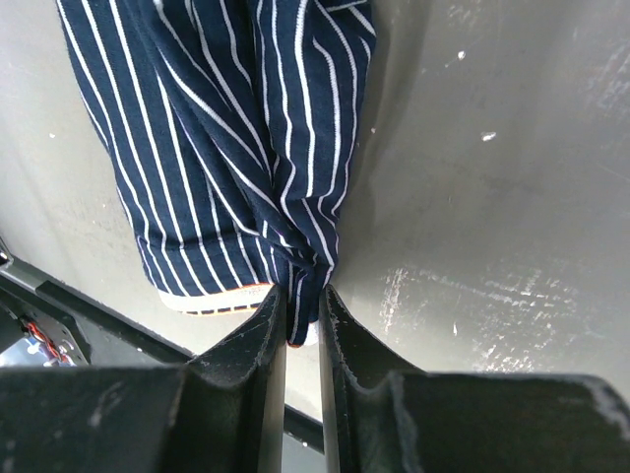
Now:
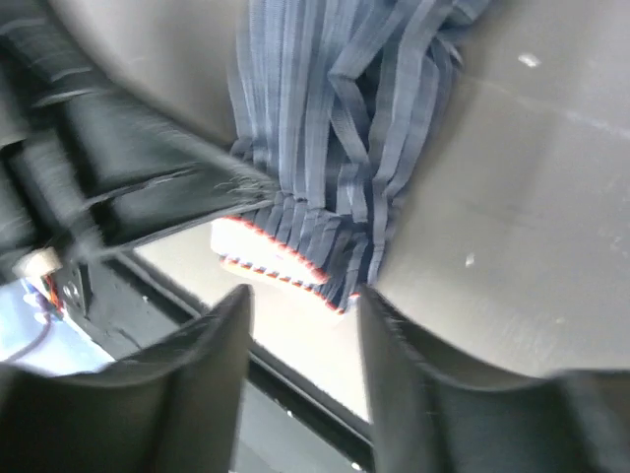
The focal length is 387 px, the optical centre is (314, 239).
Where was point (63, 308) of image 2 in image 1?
[67, 357]
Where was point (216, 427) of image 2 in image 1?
on the gripper
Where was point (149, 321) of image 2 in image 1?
hidden
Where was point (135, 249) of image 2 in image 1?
[113, 309]
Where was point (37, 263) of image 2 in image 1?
out of view
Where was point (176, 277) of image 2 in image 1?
[161, 333]
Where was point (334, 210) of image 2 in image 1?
moved
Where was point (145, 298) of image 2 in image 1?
[139, 349]
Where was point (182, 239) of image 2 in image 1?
[155, 302]
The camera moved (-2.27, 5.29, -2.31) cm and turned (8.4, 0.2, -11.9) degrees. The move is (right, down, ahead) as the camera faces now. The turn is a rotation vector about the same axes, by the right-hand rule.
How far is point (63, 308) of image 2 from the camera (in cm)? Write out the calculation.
In image 1: (67, 357)
Lens distortion: small
With the camera's turn undone = (67, 357) rotated by (-8.4, -0.2, 11.9) degrees = (27, 364)
Parallax in y = 364 − 308 = 56 px
Pixels from centre = 364 − 239 = 125 px
Depth = (focal length × move down − pixels from centre × move ahead) ÷ parallax = (387 × 5.29 − 125 × (-2.31)) ÷ 56 = (2047.23 − (-288.75)) ÷ 56 = 2335.98 ÷ 56 = 41.7 cm
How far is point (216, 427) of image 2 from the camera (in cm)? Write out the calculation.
In image 1: it moves with the camera, so can't triangulate
Depth ≈ 9.2 cm
